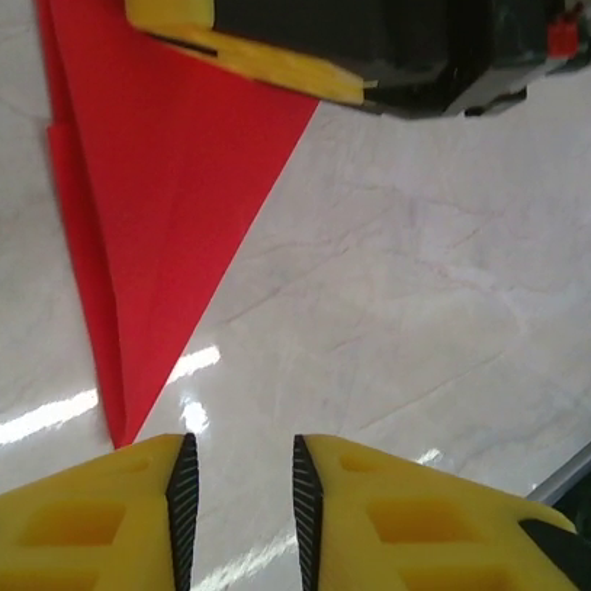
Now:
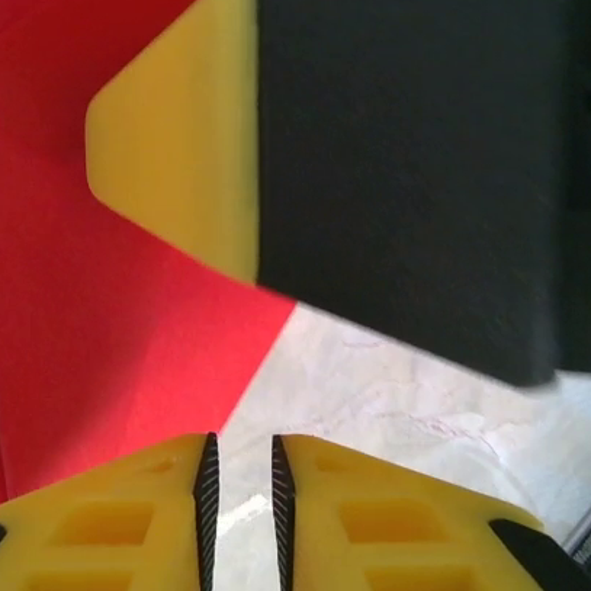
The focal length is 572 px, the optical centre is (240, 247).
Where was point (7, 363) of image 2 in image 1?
[88, 150]
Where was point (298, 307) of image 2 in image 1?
[298, 145]
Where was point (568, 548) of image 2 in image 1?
out of view
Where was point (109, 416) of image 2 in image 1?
[159, 202]
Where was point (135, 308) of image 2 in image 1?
[171, 125]
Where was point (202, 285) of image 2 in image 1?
[218, 115]
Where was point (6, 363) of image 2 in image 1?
[87, 150]
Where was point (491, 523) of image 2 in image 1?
on the gripper
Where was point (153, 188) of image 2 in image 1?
out of view
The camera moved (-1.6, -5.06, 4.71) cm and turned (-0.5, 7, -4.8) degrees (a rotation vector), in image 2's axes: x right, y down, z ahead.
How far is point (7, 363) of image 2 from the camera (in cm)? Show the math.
In image 1: (88, 150)
Lens distortion: small
With the camera's turn undone = (88, 150) rotated by (0.5, -7, 4.8) degrees = (19, 125)
Disparity in y = 125 - 363 = -238 px
Pixels from centre = 125 - 247 = -122 px
Depth = (focal length * move down - pixels from centre * move ahead) / disparity = (572 * (-5.06) - (-122) * 4.71) / (-238) = (-2894.32 - (-574.62)) / (-238) = -2319.7 / (-238) = 9.7 cm
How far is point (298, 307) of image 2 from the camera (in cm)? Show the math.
In image 1: (298, 145)
Lens distortion: small
With the camera's turn undone = (298, 145) rotated by (0.5, -7, 4.8) degrees = (237, 143)
Disparity in y = 143 - 307 = -164 px
Pixels from centre = 143 - 247 = -104 px
Depth = (focal length * move down - pixels from centre * move ahead) / disparity = (572 * (-5.06) - (-104) * 4.71) / (-164) = (-2894.32 - (-489.84)) / (-164) = -2404.48 / (-164) = 14.7 cm
